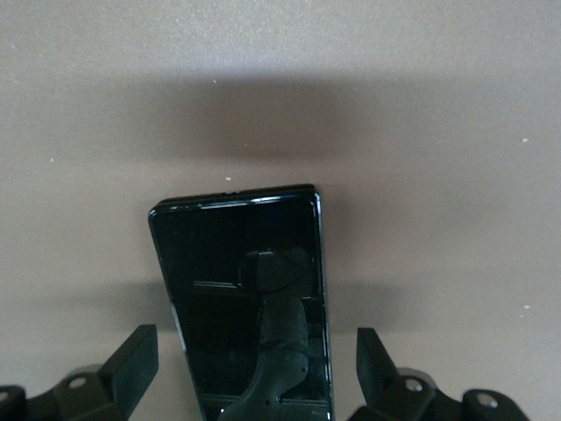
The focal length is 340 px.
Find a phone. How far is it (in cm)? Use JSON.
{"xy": [240, 253], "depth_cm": 14.4}
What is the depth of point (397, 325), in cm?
17.2
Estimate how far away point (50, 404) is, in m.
0.10
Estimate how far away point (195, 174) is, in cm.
14.1
